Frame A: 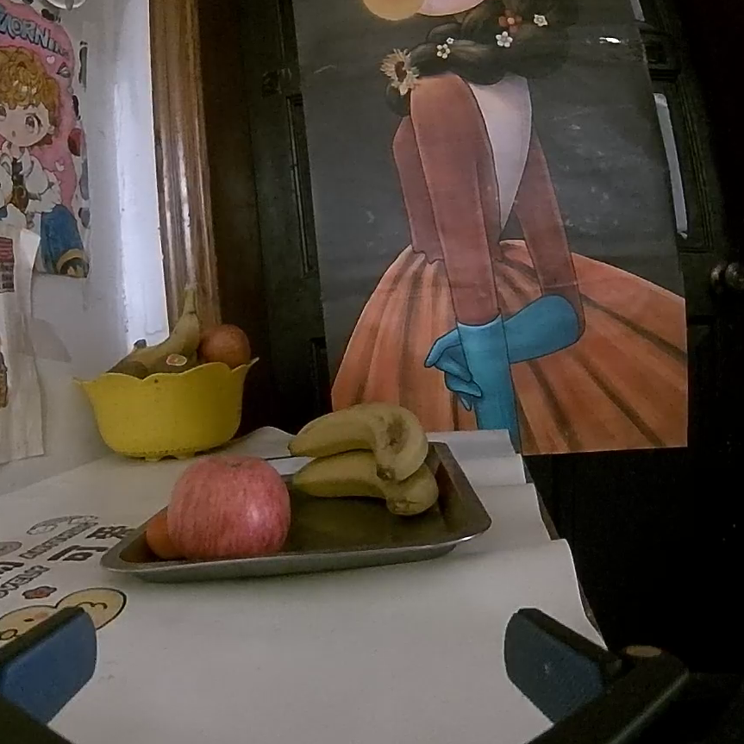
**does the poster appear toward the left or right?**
right

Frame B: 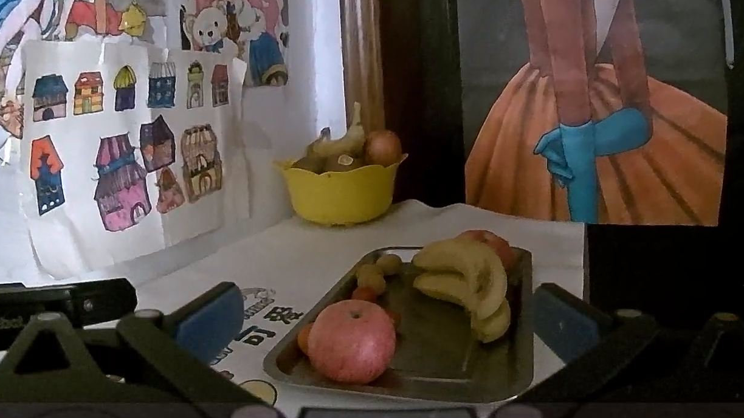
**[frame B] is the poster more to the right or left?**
left

